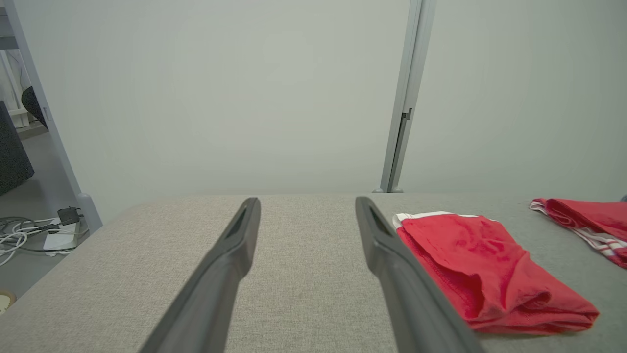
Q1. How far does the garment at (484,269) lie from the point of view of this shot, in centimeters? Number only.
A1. 22.5

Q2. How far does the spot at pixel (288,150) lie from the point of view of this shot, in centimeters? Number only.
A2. 74.6

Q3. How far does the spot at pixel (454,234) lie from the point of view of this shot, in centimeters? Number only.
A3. 27.5

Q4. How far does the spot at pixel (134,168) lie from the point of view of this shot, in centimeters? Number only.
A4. 73.1

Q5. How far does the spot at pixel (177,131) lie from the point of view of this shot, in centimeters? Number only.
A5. 69.5

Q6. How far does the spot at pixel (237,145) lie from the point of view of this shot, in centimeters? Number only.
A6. 72.8

